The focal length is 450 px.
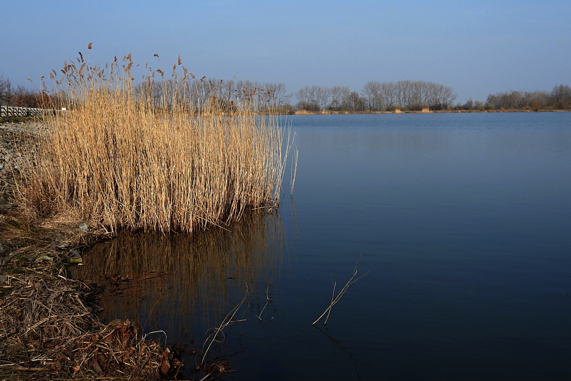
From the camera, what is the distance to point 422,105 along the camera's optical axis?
193ft

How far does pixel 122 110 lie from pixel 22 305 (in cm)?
343

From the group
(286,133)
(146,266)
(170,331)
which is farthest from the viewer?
(286,133)

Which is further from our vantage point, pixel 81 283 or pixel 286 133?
pixel 286 133

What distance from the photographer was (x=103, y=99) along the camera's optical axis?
6148mm

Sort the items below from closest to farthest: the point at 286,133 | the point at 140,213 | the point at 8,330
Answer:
the point at 8,330 < the point at 140,213 < the point at 286,133

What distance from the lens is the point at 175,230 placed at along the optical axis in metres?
6.13

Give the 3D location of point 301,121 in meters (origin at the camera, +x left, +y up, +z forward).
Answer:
(-1.35, 5.64, 37.28)

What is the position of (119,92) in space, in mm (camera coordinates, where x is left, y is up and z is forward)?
(2221, 1307, 6066)

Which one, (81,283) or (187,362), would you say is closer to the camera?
(187,362)

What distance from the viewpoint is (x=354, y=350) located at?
3250 millimetres

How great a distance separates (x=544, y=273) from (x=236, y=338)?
3.15 metres

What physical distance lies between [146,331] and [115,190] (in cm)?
324

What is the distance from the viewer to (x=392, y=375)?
2.96 meters

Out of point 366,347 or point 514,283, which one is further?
point 514,283

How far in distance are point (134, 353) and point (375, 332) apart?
5.76ft

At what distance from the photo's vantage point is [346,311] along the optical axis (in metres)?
3.83

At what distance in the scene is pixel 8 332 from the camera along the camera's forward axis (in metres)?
2.90

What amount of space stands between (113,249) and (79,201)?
3.57ft

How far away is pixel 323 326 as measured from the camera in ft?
11.7

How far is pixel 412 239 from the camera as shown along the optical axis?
18.7 ft

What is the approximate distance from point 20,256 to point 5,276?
679mm

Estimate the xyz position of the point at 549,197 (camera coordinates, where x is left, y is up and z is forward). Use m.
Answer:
(-4.58, -0.12, 7.87)
